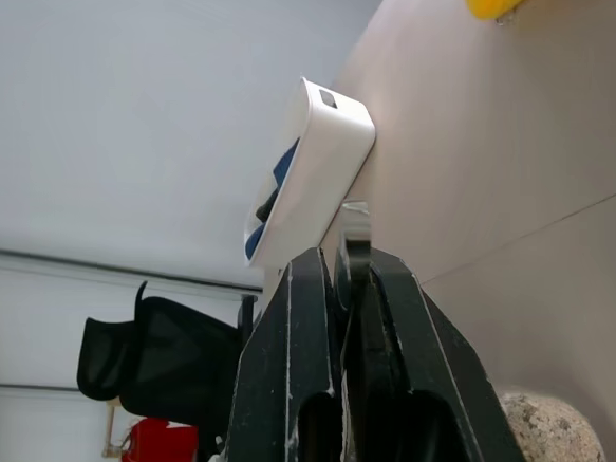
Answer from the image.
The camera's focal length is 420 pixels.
Q: Depth of the spot at pixel (x=341, y=292) from the viewer?
(A) 10.4 cm
(B) 5.0 cm
(C) 7.2 cm
(D) 15.0 cm
A: (C) 7.2 cm
Q: Depth of the spot at pixel (x=511, y=23) from the viewer?
(A) 94.4 cm
(B) 52.5 cm
(C) 29.1 cm
(D) 16.2 cm
A: (C) 29.1 cm
Q: Depth of the spot at pixel (x=376, y=318) from the viewer?
(A) 6.9 cm
(B) 10.1 cm
A: (A) 6.9 cm
Q: Depth of the spot at pixel (x=390, y=324) from the viewer?
(A) 9.4 cm
(B) 6.6 cm
A: (B) 6.6 cm
Q: Depth of the spot at pixel (x=313, y=149) from the viewer?
(A) 79.4 cm
(B) 47.3 cm
(C) 28.1 cm
A: (B) 47.3 cm
Q: Depth of the spot at pixel (x=538, y=405) from the viewer?
(A) 67.7 cm
(B) 122.0 cm
(C) 20.8 cm
(D) 37.6 cm
A: (C) 20.8 cm
